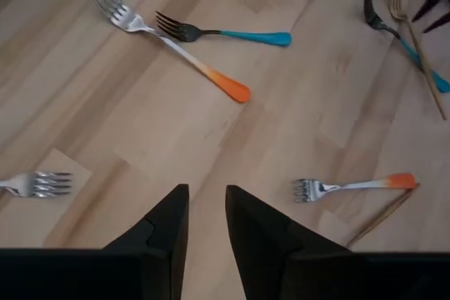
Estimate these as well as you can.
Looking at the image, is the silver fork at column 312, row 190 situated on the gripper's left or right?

right

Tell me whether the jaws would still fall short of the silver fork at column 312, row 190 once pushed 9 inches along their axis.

no

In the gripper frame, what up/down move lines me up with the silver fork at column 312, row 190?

down by 3.4 inches

